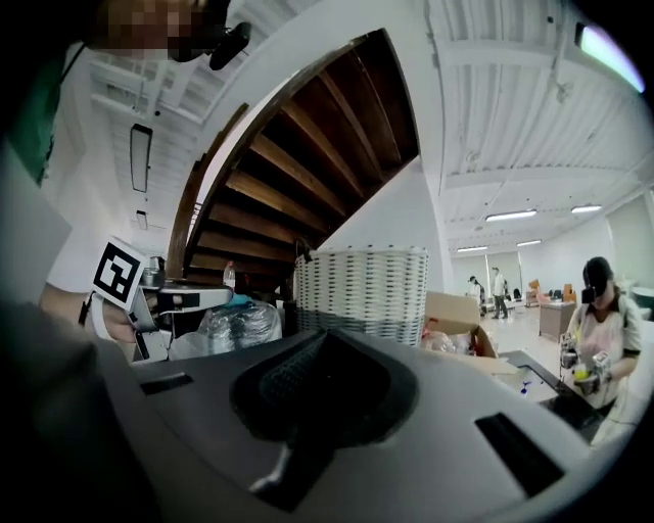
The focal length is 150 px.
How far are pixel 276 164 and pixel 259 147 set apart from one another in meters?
0.159

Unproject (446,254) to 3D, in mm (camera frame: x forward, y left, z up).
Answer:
(1568, -1371, 14)

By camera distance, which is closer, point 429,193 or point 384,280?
point 384,280

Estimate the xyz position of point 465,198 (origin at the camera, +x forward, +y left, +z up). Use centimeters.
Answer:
(203.0, -230.6, 97.5)

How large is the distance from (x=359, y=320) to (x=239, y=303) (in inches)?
25.82

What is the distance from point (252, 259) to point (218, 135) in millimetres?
1309

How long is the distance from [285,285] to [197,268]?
1218 mm

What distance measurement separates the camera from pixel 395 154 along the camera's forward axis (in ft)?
4.319

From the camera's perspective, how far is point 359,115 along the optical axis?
94.1 centimetres

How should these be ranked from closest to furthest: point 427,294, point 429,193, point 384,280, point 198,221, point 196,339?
point 384,280 < point 196,339 < point 198,221 < point 427,294 < point 429,193

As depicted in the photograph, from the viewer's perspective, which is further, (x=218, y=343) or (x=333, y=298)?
(x=218, y=343)

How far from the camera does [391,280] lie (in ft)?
0.895

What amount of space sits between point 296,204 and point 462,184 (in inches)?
89.45

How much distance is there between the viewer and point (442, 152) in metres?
1.151

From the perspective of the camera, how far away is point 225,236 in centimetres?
121.8

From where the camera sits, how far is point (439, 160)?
1.266 metres

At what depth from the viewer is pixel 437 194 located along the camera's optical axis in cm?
185.6

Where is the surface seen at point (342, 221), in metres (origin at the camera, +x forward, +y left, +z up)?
(1.772, -0.155, 0.409)

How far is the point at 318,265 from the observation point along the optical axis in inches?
12.95

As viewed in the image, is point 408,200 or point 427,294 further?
point 408,200

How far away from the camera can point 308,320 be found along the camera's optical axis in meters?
0.357

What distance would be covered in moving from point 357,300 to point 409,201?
5.117 ft

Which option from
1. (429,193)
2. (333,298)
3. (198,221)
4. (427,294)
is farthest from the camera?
(429,193)
